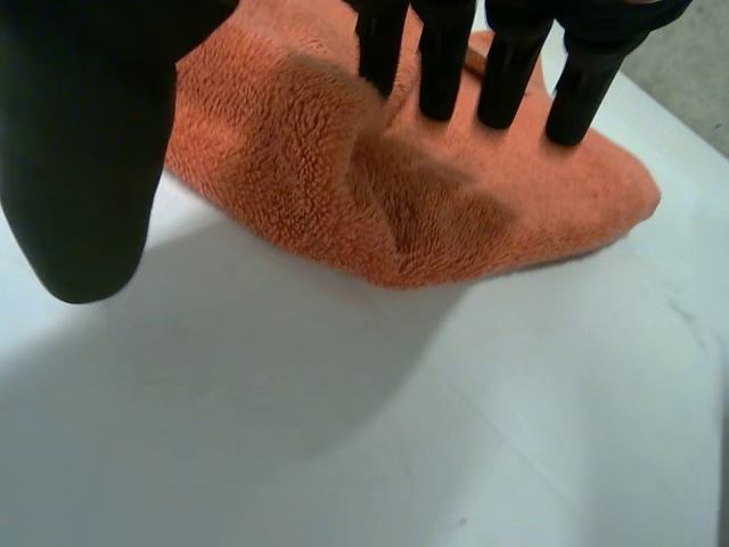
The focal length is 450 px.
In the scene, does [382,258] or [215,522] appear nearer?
[215,522]

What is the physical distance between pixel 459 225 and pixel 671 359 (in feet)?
0.426

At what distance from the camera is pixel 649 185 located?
9.74 inches

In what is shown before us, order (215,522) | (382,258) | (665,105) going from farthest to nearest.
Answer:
(665,105) > (382,258) > (215,522)

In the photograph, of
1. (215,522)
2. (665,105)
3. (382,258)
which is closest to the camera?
(215,522)

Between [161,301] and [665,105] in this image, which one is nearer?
[161,301]

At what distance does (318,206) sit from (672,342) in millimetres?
191

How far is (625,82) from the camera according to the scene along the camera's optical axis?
50.8 cm

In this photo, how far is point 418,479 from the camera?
0.128 m

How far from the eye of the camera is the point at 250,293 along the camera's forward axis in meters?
0.134

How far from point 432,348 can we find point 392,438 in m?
0.034

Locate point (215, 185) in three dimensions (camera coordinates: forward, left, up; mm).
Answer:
(142, 46, 27)

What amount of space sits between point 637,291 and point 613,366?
64 millimetres

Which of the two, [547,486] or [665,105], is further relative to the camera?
[665,105]

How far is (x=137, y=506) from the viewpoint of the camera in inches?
3.97

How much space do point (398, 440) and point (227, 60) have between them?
4.98 inches

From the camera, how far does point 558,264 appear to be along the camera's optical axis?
0.211 meters

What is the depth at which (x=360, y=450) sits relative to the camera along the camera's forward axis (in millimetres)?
125

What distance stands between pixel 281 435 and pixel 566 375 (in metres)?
0.113

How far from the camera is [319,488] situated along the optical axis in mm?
117

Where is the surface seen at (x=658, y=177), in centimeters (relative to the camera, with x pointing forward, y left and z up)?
(35.5, -23.8, 7.4)

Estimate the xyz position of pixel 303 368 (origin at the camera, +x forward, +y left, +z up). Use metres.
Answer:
(0.130, 0.016, -0.029)

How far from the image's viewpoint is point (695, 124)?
508 millimetres
